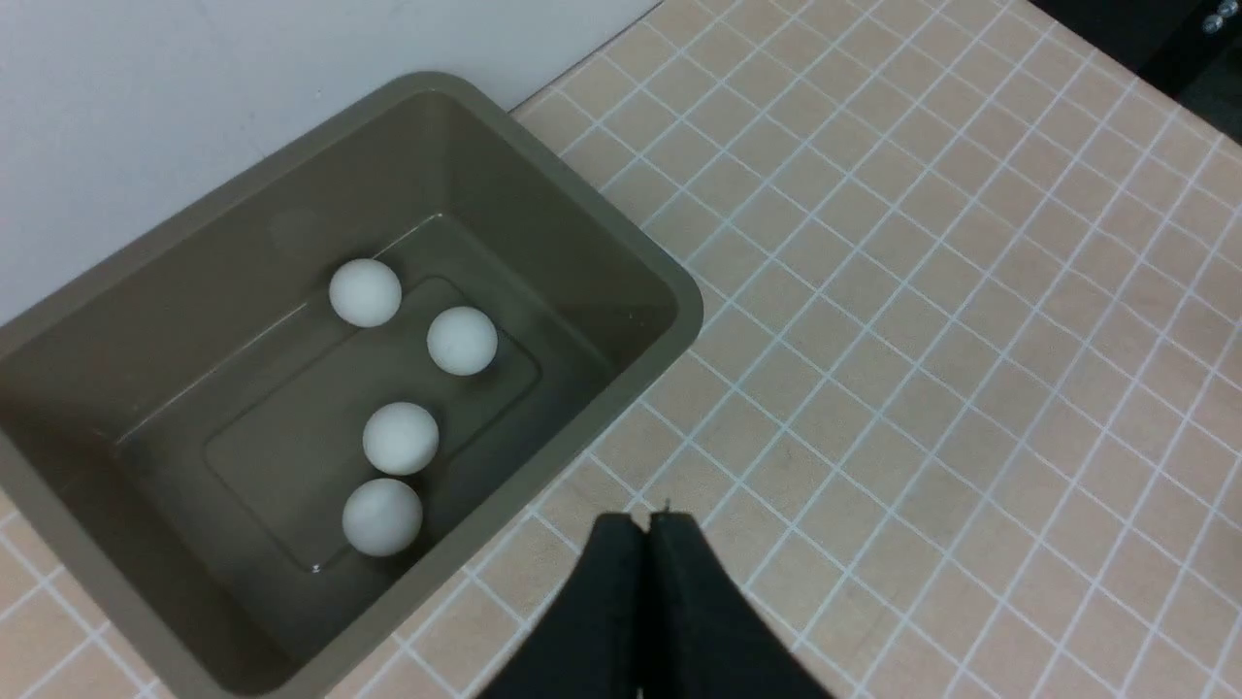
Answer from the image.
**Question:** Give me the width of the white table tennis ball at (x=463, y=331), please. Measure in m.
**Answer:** I'd say 0.038 metres.

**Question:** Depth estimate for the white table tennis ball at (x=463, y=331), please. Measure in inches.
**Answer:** Close to 19.1 inches.

